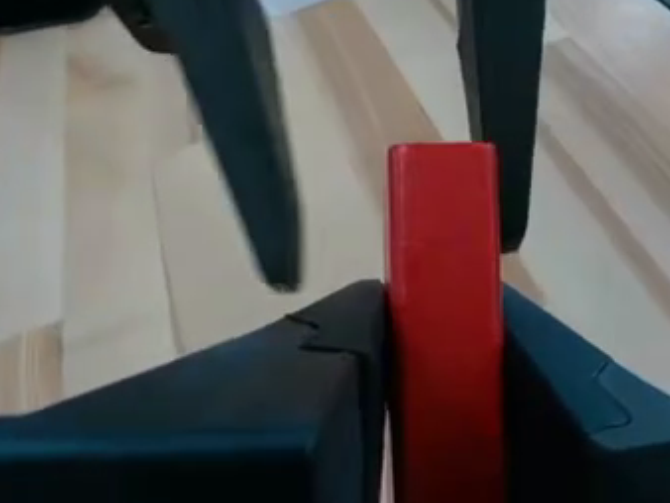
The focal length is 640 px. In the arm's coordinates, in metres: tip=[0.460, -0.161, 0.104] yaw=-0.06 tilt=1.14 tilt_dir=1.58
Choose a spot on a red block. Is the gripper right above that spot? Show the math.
Red block: at (443, 175)
Going straight down, the gripper lands at: (426, 314)
Gap right in the image ≈ 0.006 m
Gap up in the image ≈ -0.003 m
Image right, in the arm's axes = (cos(yaw), sin(yaw)) = (cos(-0.06), sin(-0.06)) = (0.998, -0.060)
Image up, in the arm's axes = (-sin(yaw), cos(yaw)) = (0.060, 0.998)
Move = gap right · image right + gap up · image up = 0.006 · (0.998, -0.060) + (-0.003) · (0.060, 0.998) = (0.006, -0.003) m
New position = tip + move = (0.460, -0.161) + (0.006, -0.003) = (0.466, -0.164) m
Length of the move = √(0.006² + (-0.003)²) = 0.007 m
Lined up (within 0.02 m)? 0.007 < 0.02, so yes
